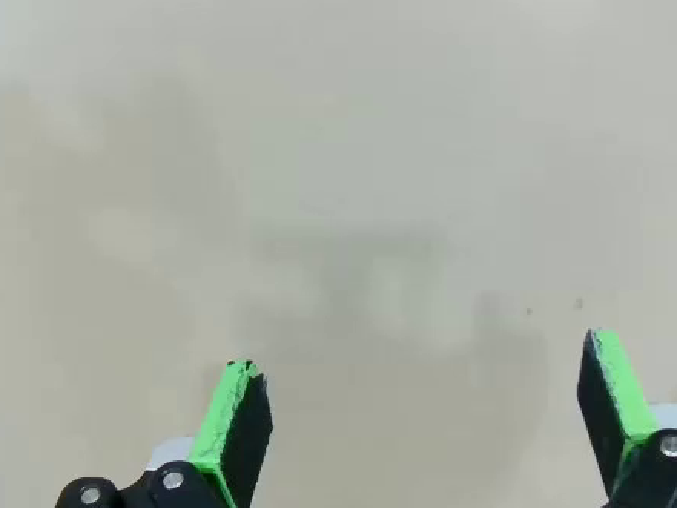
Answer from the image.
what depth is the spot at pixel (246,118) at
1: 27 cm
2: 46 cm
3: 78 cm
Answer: 1
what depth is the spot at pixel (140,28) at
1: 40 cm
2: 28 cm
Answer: 2
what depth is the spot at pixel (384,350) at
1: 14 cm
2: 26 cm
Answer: 2
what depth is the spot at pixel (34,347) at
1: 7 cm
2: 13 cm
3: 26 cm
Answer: 3
